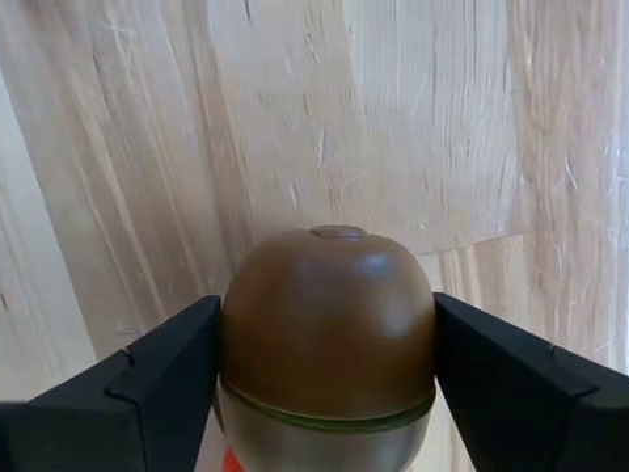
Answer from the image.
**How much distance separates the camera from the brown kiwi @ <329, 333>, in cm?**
Estimated at 8.3 cm.

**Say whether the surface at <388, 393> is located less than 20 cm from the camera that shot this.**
yes

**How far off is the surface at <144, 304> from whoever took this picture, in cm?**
Somewhere near 12.2 cm.

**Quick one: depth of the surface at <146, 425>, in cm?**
Approximately 5.9 cm.

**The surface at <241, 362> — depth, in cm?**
Its depth is about 8.9 cm.

